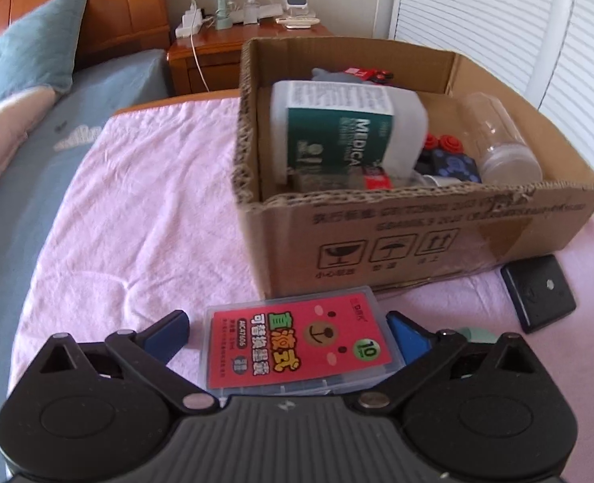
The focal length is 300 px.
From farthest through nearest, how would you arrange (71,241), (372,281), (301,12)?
(301,12) → (71,241) → (372,281)

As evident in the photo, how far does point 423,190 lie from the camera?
10.4 centimetres

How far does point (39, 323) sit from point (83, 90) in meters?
0.713

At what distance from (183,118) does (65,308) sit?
0.213 metres

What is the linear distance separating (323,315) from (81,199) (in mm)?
220

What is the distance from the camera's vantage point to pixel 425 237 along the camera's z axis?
12.6cm

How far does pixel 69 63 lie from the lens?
529 mm

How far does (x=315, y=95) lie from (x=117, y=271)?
0.158 m

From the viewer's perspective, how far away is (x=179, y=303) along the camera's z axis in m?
0.156

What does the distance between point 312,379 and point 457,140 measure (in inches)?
7.16

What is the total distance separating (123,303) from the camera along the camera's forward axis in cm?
15.3

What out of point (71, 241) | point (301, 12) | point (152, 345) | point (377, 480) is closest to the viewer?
point (377, 480)

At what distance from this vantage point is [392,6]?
877mm

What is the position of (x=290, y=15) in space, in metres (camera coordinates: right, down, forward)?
(-0.013, -0.735, 0.770)

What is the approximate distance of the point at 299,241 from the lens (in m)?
0.114

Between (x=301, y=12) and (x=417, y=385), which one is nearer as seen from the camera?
(x=417, y=385)

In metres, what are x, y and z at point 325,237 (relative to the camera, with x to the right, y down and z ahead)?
(0.011, -0.002, 0.114)

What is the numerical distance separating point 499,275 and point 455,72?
26.1 centimetres

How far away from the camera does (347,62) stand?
279mm

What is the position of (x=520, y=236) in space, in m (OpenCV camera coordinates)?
(0.134, -0.003, 0.142)

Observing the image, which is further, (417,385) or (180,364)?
(180,364)

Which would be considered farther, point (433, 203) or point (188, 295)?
point (188, 295)

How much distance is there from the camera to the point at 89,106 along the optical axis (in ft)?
1.612
